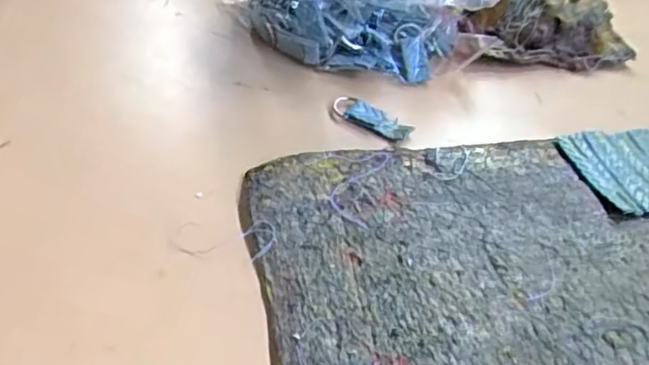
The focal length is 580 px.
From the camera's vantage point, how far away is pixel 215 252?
1.057ft

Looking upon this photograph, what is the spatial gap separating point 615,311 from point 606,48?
0.29 metres

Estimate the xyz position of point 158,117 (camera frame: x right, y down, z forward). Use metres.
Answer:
(-0.116, -0.045, 0.405)

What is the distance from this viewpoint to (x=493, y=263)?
33.1 centimetres

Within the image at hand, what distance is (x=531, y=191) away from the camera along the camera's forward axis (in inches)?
14.85

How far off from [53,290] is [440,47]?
0.34 metres

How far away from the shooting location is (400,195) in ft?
1.18

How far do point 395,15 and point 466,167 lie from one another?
0.15m

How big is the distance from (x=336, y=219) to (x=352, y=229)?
11 mm

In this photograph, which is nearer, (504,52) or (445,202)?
(445,202)

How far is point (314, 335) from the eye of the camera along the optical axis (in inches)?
11.30

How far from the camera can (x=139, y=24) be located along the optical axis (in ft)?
1.57

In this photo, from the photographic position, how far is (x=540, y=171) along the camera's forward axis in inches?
15.50

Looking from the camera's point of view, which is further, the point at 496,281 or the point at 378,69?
the point at 378,69

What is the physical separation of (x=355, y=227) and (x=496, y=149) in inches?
5.08

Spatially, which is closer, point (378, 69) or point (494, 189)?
point (494, 189)

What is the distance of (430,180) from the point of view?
1.227 feet

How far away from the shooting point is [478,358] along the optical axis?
285 mm

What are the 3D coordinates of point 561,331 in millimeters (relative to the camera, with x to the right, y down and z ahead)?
(123, 77, 302)

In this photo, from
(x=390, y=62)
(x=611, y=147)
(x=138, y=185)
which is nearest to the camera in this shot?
(x=138, y=185)

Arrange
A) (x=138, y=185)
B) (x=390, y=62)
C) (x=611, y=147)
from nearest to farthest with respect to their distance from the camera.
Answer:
(x=138, y=185), (x=611, y=147), (x=390, y=62)

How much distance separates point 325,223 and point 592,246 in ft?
0.53

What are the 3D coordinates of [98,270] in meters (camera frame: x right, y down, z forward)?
(-0.119, 0.046, 0.307)
